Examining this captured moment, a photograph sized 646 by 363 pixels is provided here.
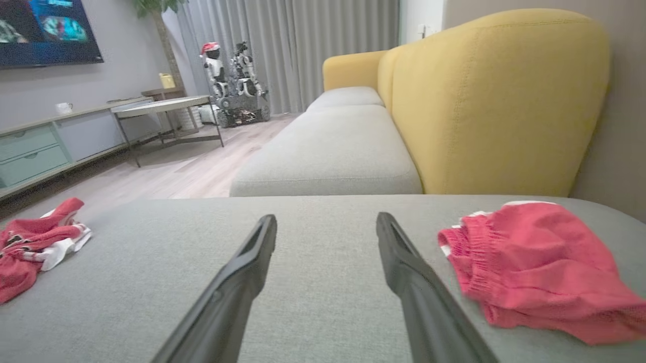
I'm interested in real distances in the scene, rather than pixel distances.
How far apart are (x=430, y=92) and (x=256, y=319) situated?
67.2 centimetres

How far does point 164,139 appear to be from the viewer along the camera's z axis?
9.476ft

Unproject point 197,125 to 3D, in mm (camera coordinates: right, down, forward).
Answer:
(-1685, -1023, 3287)

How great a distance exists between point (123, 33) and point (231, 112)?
1.37 m

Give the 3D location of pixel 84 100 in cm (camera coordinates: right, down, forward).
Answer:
(-225.9, -96.2, 223.9)

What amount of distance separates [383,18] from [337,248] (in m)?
3.81

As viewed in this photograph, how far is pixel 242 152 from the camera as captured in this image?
2.22 m

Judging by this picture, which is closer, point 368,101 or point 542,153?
point 542,153

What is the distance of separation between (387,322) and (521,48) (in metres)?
0.54

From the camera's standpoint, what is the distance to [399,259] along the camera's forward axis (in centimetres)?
8.2

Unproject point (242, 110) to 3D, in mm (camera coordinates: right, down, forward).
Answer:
(-1097, -1247, 3356)

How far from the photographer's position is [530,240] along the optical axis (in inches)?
10.01

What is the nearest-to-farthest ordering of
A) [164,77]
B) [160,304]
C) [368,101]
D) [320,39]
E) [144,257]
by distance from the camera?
[160,304], [144,257], [368,101], [164,77], [320,39]

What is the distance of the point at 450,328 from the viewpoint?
60 mm

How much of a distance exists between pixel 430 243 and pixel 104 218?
0.66 metres

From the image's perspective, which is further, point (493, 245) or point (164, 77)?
point (164, 77)

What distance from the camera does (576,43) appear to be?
42.2cm

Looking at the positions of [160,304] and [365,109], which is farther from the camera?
[365,109]

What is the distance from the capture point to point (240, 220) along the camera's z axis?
1.453 feet

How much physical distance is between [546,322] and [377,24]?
3.89m

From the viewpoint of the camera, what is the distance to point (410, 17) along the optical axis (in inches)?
98.70

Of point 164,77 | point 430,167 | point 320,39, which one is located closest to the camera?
point 430,167

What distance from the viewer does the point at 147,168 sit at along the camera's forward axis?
205.4 centimetres
